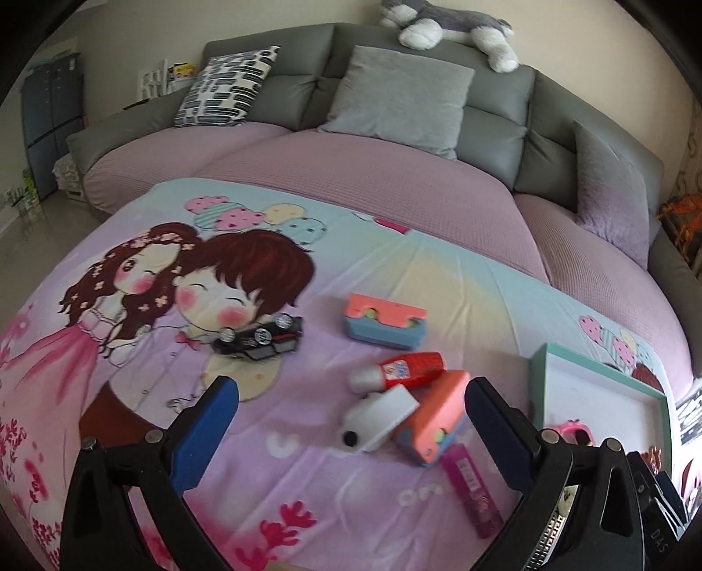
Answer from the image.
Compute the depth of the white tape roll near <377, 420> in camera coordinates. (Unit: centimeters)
14.2 centimeters
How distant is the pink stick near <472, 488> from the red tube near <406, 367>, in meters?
0.106 meters
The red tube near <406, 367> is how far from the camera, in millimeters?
194 millimeters
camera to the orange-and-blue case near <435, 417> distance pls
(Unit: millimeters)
157 millimeters
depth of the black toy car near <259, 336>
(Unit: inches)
7.3 inches
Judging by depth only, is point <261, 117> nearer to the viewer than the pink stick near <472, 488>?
no
